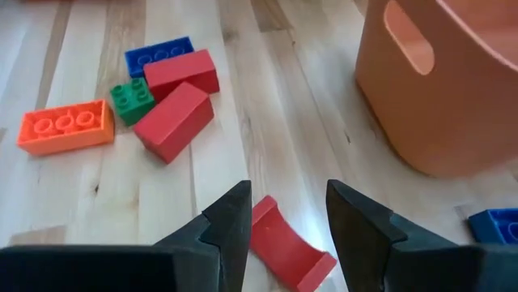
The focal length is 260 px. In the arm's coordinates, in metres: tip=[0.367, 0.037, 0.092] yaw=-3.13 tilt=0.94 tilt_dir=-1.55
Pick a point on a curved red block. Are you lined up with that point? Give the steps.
Curved red block: at (288, 245)
Spot straight below the gripper: (278, 242)
Error right in the image ≈ 0.007 m
Error up in the image ≈ -0.001 m
Image right, in the arm's axes = (cos(yaw), sin(yaw)) = (cos(-3.13), sin(-3.13)) = (-1.000, -0.012)
Image up, in the arm's axes = (-sin(yaw), cos(yaw)) = (0.012, -1.000)
Move = error right × image right + error up × image up = 0.007 × (-1.000, -0.012) + (-0.001) × (0.012, -1.000) = (-0.007, 0.001) m
New position = tip + move = (0.367, 0.037) + (-0.007, 0.001) = (0.360, 0.038) m
Distance to move = √((-0.007)² + 0.001²) = 0.007 m
Lined up (within 0.02 m)? 0.007 < 0.02, so yes
